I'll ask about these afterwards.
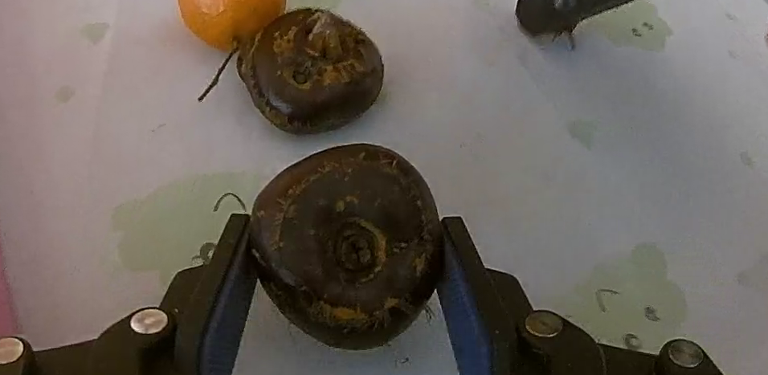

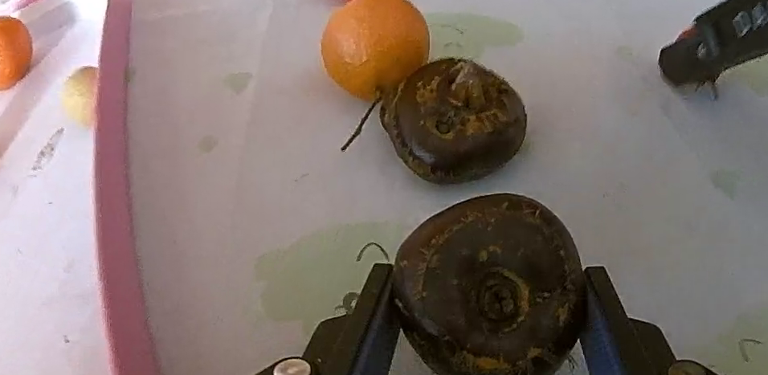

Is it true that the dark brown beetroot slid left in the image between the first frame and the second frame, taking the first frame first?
No
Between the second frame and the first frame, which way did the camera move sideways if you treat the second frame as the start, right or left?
Right
